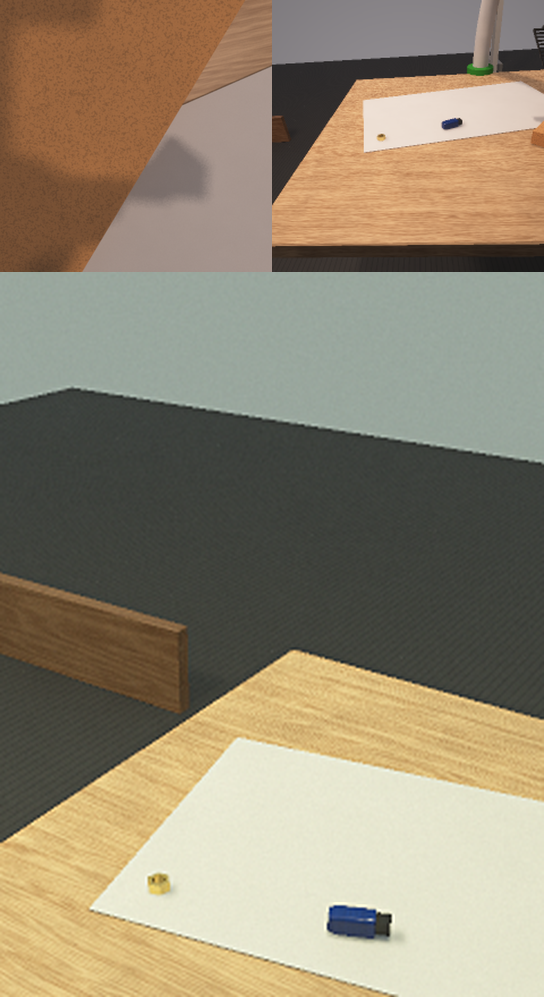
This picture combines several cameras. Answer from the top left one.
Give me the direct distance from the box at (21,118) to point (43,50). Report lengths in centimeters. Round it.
3 cm

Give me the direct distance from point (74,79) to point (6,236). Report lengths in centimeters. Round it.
8 cm

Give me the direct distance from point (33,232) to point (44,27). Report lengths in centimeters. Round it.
9 cm

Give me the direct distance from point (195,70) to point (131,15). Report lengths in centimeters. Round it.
4 cm

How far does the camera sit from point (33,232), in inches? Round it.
8 in

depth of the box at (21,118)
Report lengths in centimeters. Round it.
20 cm

